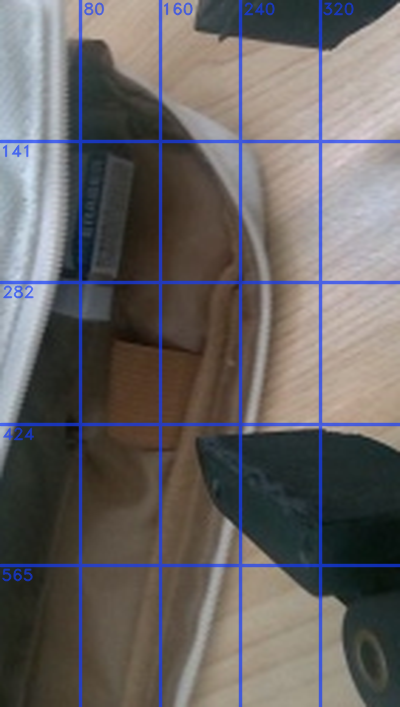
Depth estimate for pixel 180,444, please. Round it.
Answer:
Roughly 16 centimetres
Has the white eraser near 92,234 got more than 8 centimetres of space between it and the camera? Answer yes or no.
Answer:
Yes
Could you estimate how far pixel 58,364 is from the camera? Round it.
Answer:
Roughly 16 centimetres
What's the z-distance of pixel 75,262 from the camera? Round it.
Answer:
Roughly 15 centimetres
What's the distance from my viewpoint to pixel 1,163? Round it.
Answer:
Roughly 10 centimetres
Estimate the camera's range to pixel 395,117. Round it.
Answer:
Roughly 14 centimetres
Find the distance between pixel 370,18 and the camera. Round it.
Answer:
Roughly 9 centimetres
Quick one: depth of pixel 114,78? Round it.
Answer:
Roughly 14 centimetres
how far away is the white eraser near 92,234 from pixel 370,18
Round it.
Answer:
Roughly 8 centimetres
